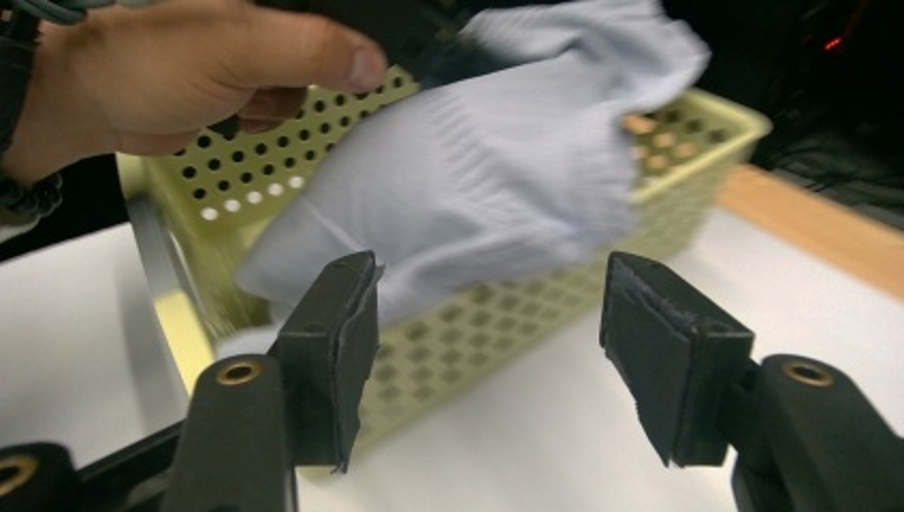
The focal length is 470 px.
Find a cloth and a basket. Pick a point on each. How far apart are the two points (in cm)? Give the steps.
Cloth: pixel (476, 184), depth ≈ 15.3 cm
Basket: pixel (207, 193), depth ≈ 29.8 cm
Offset in the image plane ≈ 16.6 cm
Depth offset = 29.8 - 15.3 = 14.5 cm
Total distance = √(offset in the image plane² + depth offset²) = √(16.6² + 14.5²) = 22.0 cm
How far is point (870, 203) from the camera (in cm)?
136.8
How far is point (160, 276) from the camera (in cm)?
17.9
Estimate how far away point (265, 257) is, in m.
0.193
